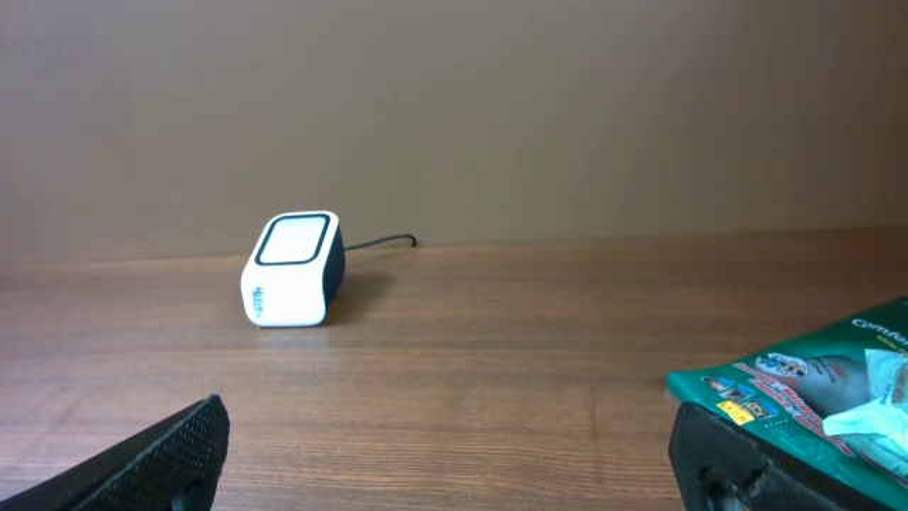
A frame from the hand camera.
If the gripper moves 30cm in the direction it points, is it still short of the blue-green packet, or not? no
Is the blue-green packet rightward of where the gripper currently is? yes
